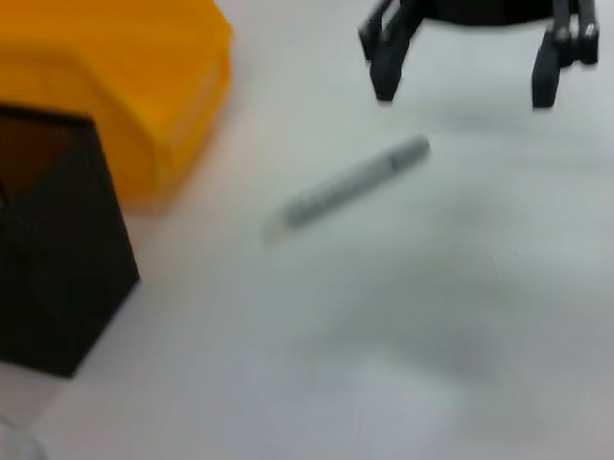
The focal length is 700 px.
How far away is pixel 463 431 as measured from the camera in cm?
31.4

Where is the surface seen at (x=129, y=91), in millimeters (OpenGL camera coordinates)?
(-130, 101, -511)

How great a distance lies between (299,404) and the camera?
32.7 centimetres

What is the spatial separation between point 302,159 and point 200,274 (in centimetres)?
12.1

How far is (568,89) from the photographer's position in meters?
0.522

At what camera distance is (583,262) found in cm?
38.9

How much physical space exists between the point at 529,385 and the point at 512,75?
0.944ft

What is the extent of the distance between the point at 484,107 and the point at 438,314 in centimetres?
20.4

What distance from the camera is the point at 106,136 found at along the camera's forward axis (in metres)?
0.389

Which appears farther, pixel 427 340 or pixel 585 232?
pixel 585 232

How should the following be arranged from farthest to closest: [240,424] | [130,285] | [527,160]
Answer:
[527,160] > [130,285] > [240,424]

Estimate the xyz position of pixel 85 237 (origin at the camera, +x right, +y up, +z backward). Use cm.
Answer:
(-10.2, -0.3, -32.3)

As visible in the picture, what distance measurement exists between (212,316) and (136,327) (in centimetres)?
3.9

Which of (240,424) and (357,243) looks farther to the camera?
(357,243)

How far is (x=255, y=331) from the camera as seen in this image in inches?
14.14

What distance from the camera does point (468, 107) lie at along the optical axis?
50.8 cm

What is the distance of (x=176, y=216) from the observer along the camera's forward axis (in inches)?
16.90

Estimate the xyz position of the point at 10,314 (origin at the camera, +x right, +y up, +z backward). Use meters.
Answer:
(-0.132, -0.038, -0.313)

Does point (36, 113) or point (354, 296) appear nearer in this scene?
point (36, 113)

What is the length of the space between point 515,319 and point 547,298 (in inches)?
0.95

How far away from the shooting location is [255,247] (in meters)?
0.406

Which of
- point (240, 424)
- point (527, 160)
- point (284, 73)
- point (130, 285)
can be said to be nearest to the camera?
point (240, 424)

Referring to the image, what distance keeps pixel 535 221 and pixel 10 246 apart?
0.287 metres
